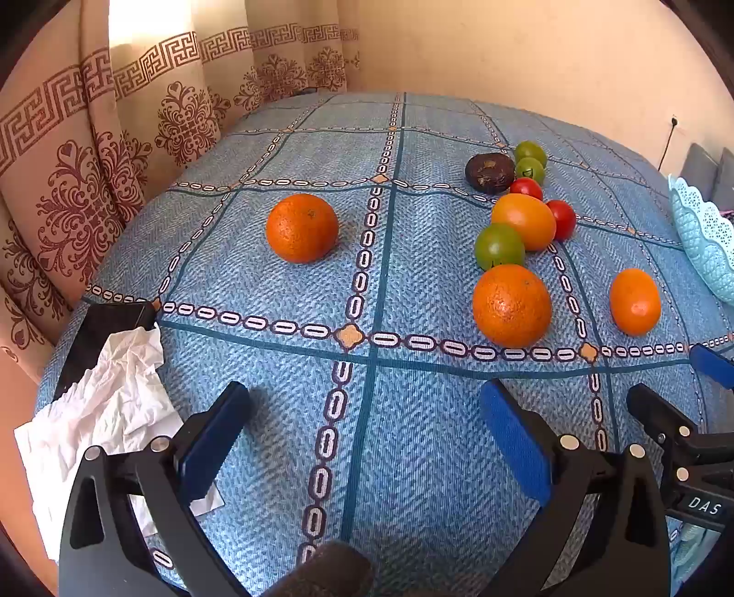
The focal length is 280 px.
Which is closer: the yellow-orange tomato near (525, 222), the surface at (326, 361)?
The surface at (326, 361)
Is the surface at (484, 143) nearer to the point the photo was taken from than the blue patterned tablecloth near (275, 367)?
No
Distance of the dark avocado near (490, 173) from the lens, in centimeters?
Approx. 18.4 cm
is the surface at (462, 139) behind the surface at (443, 270) depth-wise
Yes
what is distance of the surface at (156, 181) to the camera
Answer in centimeters.
Approx. 30.8 cm
